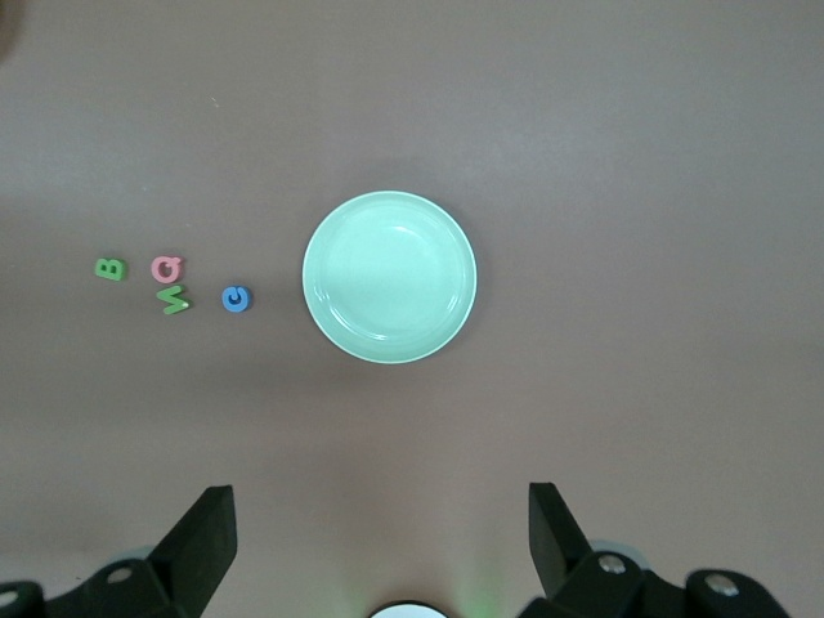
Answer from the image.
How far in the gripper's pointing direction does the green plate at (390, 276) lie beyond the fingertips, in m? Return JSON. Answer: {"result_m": 0.432}
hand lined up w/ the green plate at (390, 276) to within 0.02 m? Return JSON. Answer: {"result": false}
